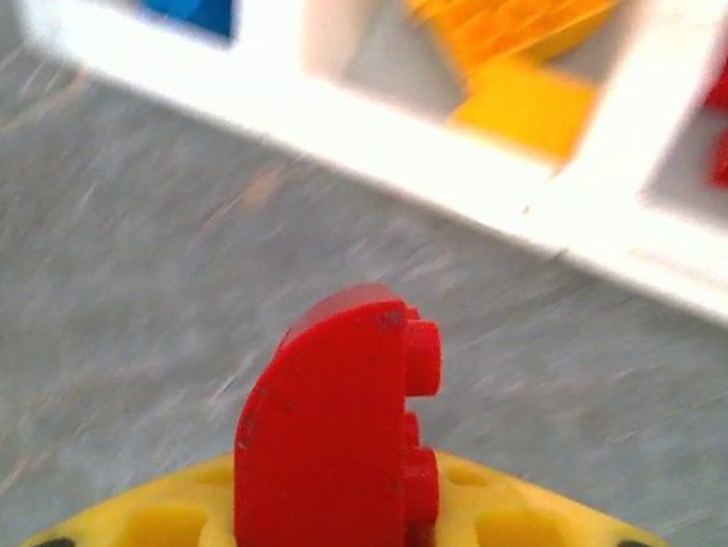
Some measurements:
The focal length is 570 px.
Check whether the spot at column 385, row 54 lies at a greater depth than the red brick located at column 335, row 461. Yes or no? yes
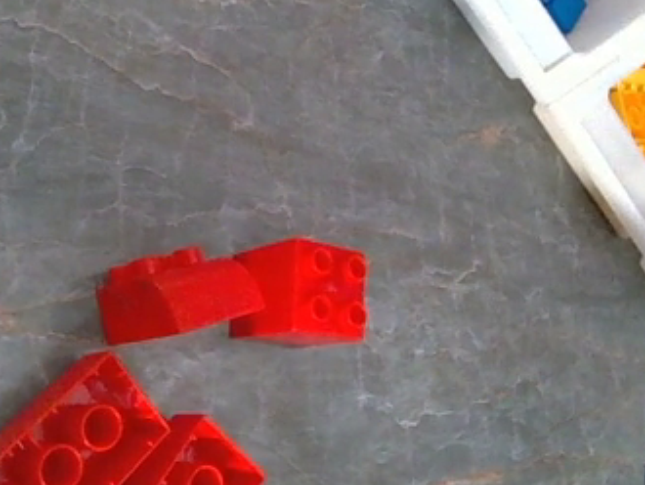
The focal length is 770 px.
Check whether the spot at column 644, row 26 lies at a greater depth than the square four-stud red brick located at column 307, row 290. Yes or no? yes
